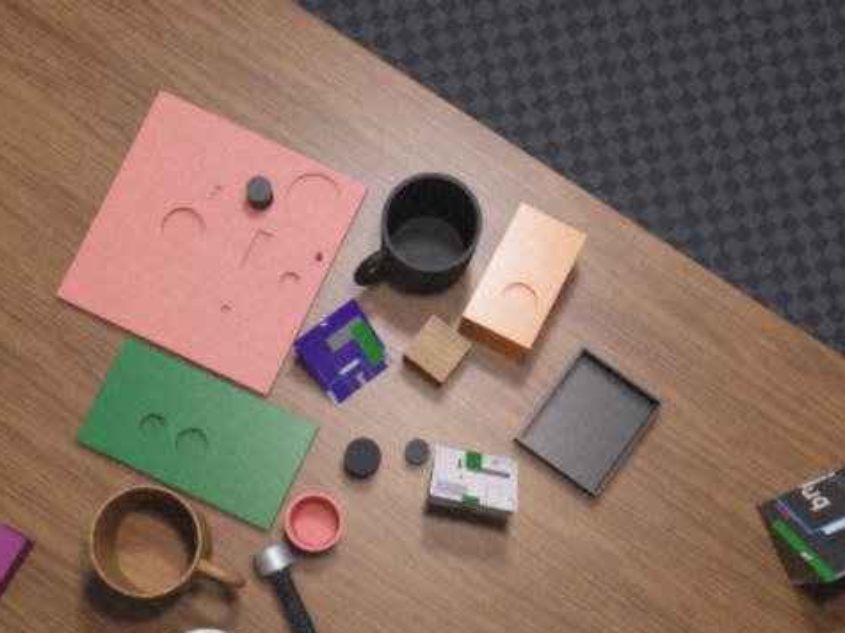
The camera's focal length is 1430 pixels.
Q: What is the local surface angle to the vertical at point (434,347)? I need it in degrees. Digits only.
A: 90
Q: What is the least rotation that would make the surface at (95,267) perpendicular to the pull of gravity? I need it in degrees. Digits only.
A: 0
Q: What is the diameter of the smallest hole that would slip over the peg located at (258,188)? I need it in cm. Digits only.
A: 2
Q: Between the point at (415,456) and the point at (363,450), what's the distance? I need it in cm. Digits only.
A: 5
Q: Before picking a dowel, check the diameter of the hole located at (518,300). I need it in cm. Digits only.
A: 3
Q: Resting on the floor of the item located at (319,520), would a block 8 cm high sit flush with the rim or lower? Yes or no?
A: no
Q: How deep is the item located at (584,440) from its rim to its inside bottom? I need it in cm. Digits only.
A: 2
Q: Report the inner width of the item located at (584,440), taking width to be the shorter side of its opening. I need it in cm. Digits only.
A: 8
